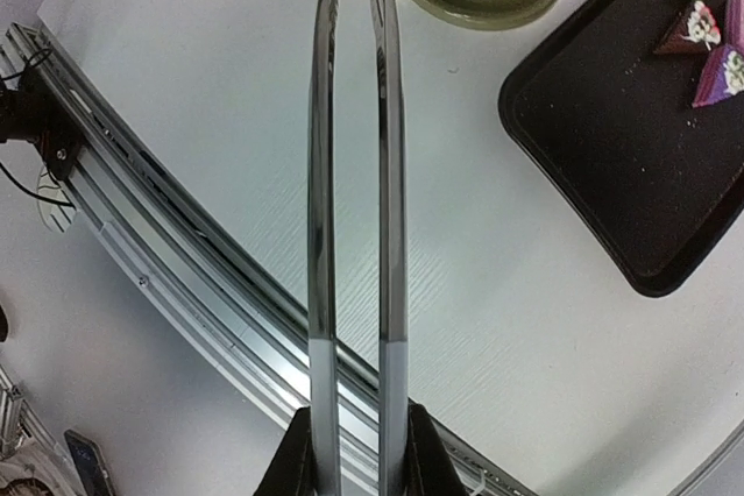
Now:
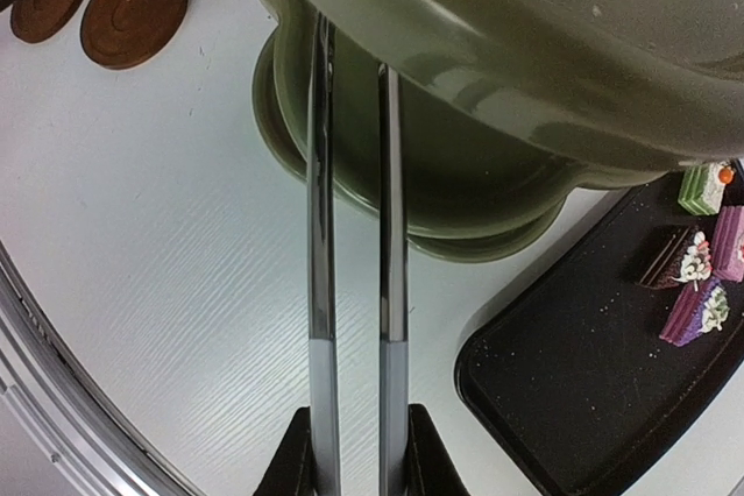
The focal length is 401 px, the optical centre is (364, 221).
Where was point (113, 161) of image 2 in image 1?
[207, 10]
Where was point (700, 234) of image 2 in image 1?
[699, 3]
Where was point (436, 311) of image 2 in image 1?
[477, 70]
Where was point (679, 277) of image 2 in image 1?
[688, 36]
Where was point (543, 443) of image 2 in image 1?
[601, 203]
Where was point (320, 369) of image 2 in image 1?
moved
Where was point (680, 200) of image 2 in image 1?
out of view
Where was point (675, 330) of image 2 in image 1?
[704, 93]
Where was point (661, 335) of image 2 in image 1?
[694, 103]
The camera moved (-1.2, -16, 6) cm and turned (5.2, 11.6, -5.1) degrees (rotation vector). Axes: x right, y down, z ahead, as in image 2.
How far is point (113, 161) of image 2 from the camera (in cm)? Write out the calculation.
Same point in image 1: (207, 10)
Lens distortion: too large to triangulate
Estimated depth ≈ 28.4 cm
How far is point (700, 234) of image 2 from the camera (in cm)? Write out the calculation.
Same point in image 1: (699, 3)
Lens distortion: too large to triangulate
Estimated depth ≈ 25.1 cm
